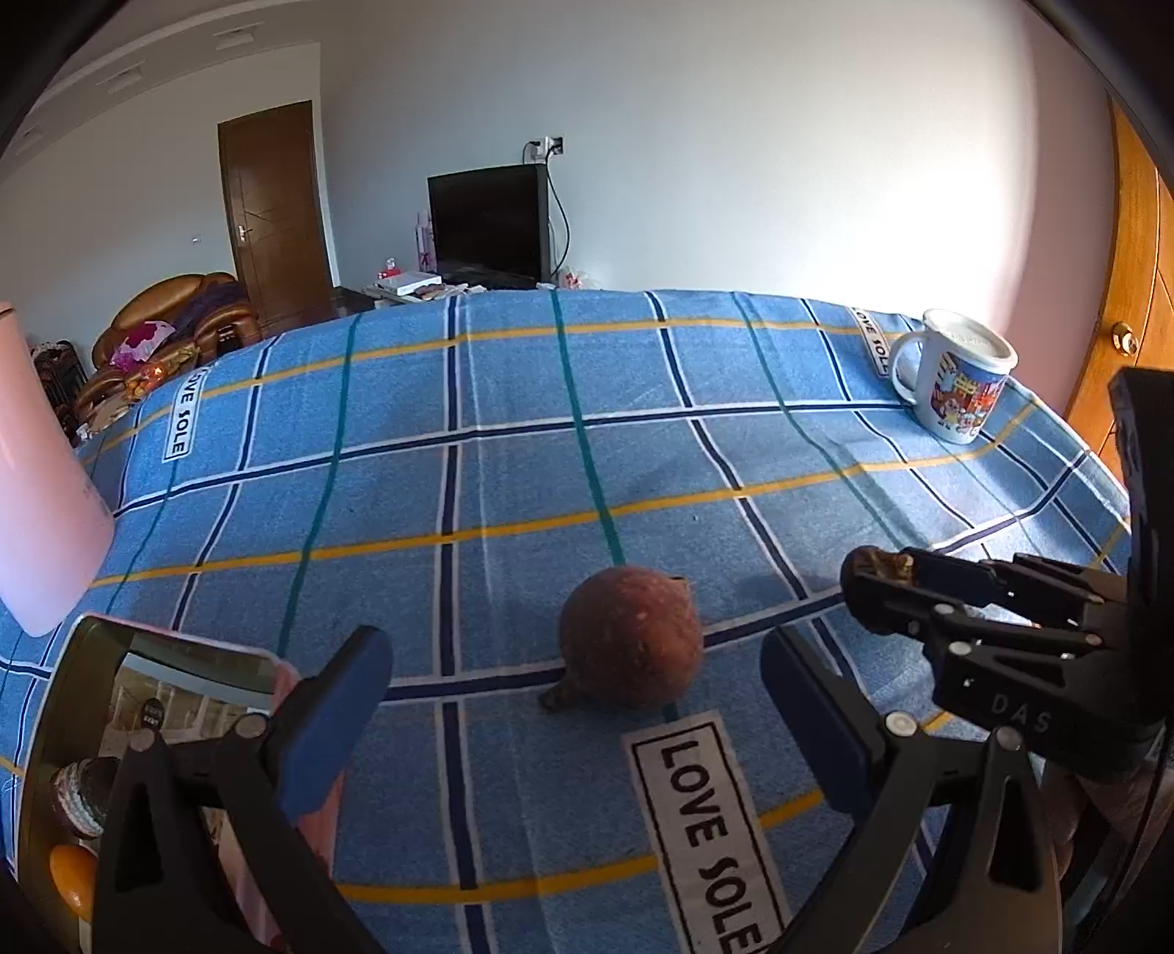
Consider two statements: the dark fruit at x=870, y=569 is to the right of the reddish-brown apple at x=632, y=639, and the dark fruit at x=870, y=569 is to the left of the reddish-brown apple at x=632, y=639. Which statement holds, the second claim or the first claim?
the first claim
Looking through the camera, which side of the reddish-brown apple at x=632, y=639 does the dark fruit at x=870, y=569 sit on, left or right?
right
